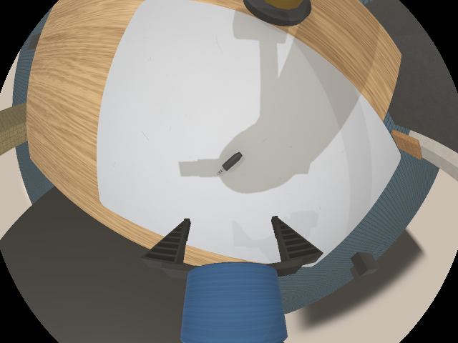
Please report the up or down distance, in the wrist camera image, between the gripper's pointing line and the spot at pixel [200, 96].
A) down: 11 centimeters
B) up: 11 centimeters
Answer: B
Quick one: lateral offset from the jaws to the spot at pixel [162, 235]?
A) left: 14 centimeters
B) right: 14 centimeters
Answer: A
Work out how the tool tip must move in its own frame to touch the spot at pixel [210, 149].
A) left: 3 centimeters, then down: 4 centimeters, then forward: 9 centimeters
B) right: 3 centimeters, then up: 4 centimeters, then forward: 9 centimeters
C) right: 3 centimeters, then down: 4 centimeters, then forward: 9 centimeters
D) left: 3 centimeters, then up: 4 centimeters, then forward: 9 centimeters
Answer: D
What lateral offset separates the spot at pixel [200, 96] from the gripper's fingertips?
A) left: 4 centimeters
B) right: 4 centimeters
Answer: A
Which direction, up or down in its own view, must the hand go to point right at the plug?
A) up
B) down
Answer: A
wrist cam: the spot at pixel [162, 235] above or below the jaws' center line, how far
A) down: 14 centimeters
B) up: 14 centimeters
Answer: A
